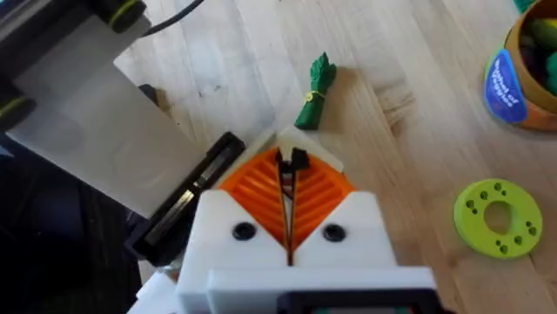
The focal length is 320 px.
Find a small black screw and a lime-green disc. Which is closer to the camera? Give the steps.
Small black screw: pixel (333, 231), depth ≈ 12.1 cm
Lime-green disc: pixel (507, 245), depth ≈ 35.7 cm
Comparison: 12.1 < 35.7
Answer: small black screw
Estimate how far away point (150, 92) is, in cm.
46.1
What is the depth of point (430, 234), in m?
0.384
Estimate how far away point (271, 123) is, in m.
0.438
